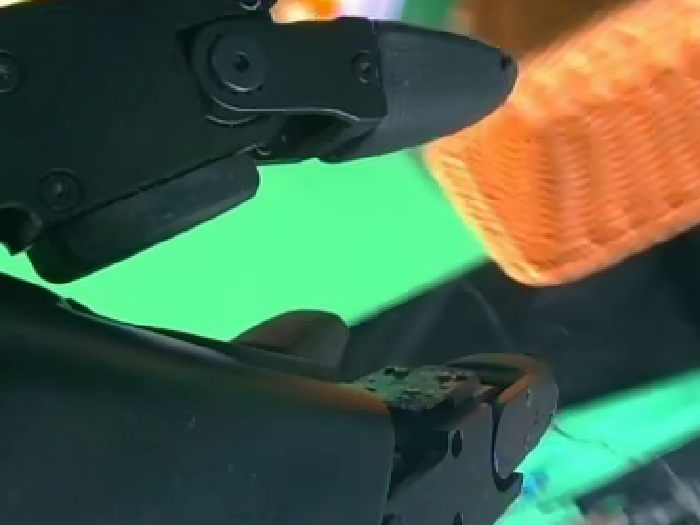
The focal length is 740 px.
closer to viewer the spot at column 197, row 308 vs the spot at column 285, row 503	spot at column 285, row 503
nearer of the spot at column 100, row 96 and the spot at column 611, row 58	spot at column 100, row 96
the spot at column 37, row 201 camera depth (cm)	7.0
